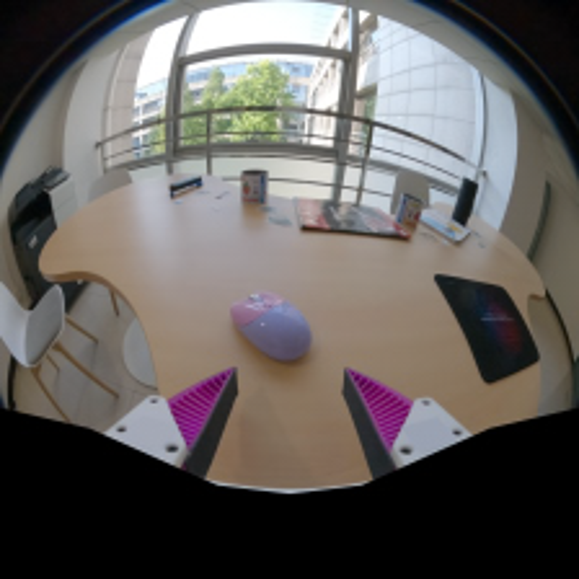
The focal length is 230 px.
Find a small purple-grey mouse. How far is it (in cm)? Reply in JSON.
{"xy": [270, 321], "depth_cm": 22.6}
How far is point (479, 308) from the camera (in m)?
0.32
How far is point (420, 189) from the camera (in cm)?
130.2
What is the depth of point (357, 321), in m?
0.28
